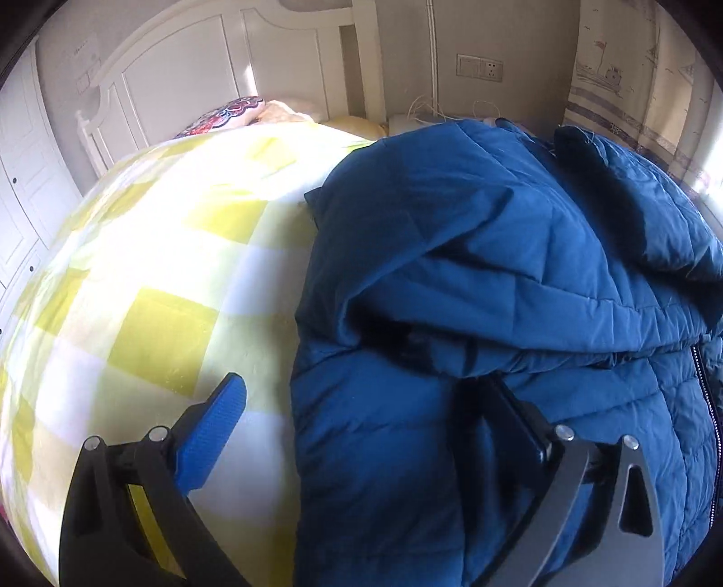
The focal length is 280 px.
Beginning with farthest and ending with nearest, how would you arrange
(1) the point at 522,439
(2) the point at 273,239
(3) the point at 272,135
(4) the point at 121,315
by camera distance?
1. (3) the point at 272,135
2. (2) the point at 273,239
3. (4) the point at 121,315
4. (1) the point at 522,439

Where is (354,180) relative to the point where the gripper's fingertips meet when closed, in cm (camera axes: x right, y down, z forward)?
(-0.3, -9.6, 0.9)

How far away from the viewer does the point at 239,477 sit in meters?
0.10

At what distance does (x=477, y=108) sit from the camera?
0.77m

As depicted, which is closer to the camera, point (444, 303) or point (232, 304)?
point (444, 303)

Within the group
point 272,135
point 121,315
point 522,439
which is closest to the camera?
point 522,439

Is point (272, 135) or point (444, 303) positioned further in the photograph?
point (272, 135)

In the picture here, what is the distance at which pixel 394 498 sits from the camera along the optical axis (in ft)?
0.25

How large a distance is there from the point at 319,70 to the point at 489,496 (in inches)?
41.25

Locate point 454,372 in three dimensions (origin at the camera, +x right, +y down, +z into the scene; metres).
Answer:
(0.034, 0.028, 0.095)

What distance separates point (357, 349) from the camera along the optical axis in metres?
0.11

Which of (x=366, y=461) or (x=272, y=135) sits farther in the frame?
(x=272, y=135)

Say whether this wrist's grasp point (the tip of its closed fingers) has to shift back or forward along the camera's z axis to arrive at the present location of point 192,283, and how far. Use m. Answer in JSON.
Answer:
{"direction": "forward", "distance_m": 0.023}

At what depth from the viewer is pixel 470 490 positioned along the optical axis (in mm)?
75

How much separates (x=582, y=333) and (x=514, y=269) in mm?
39

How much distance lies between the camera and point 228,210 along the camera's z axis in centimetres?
19.5

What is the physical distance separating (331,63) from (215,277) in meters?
0.91

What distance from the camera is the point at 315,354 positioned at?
0.368 feet

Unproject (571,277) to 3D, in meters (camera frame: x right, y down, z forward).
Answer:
(0.075, -0.007, 0.078)

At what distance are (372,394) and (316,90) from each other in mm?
1001

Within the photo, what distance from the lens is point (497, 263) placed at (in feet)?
0.27

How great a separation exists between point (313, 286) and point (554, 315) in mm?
94

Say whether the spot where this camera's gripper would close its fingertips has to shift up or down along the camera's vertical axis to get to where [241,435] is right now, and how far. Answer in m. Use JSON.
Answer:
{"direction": "down", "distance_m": 0.031}

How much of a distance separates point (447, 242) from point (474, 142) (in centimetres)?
6.8

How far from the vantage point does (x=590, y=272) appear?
0.256ft

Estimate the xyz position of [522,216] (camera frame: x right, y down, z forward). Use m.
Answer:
(0.056, -0.028, 0.082)

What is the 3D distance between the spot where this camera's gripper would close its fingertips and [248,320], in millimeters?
72
